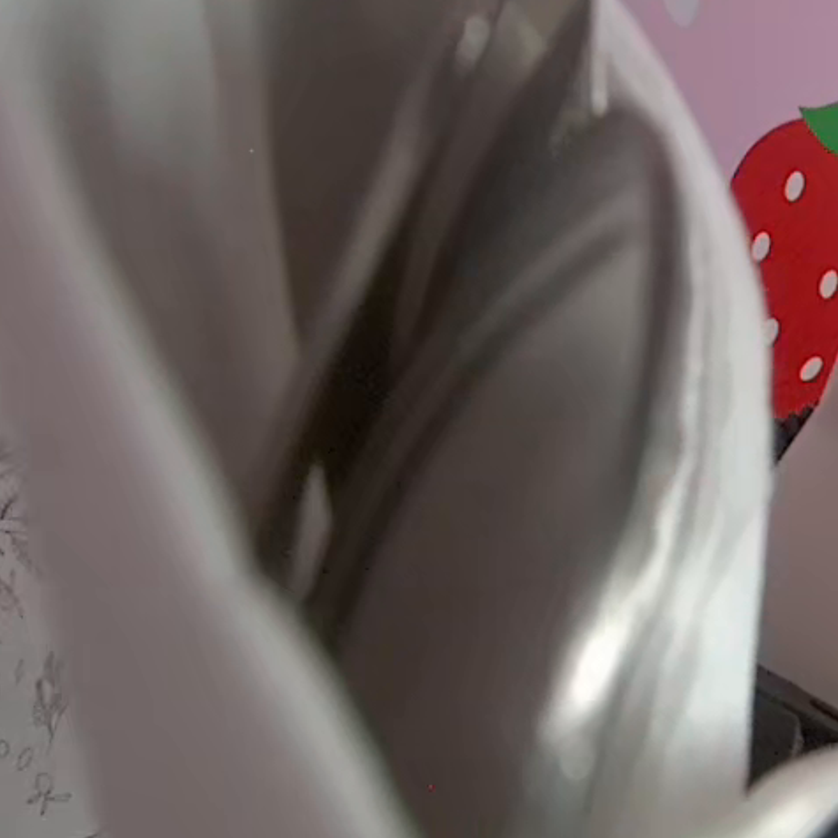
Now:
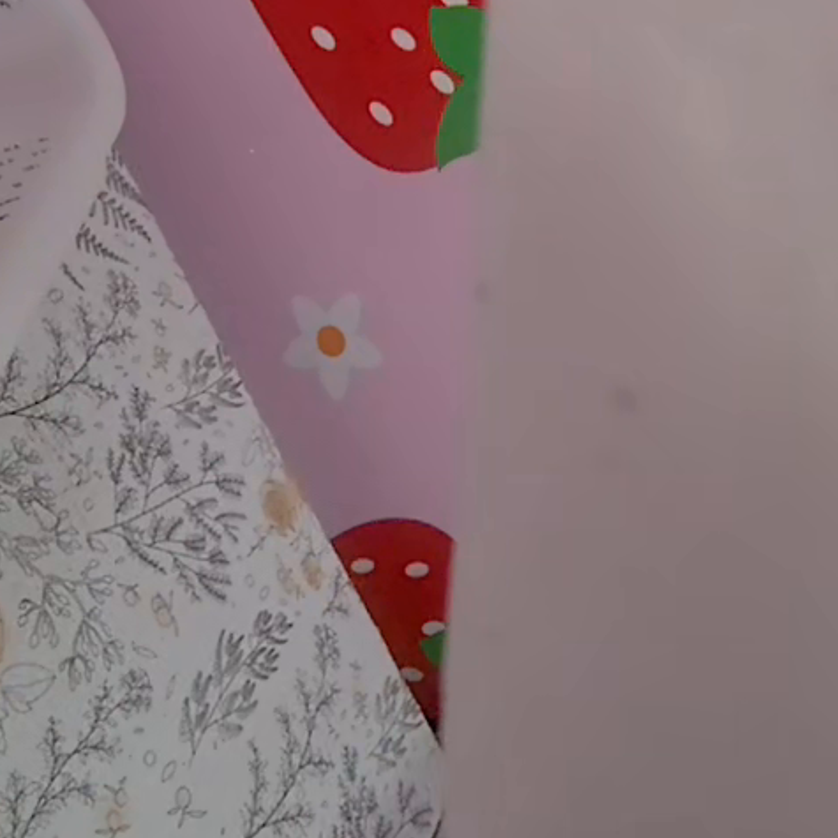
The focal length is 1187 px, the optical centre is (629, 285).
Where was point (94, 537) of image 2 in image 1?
out of view
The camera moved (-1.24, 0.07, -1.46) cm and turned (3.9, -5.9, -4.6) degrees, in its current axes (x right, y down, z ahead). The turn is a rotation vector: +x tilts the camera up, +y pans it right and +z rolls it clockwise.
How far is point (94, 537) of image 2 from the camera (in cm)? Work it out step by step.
In image 1: out of view, so can't triangulate
Estimated depth ≈ 50.3 cm
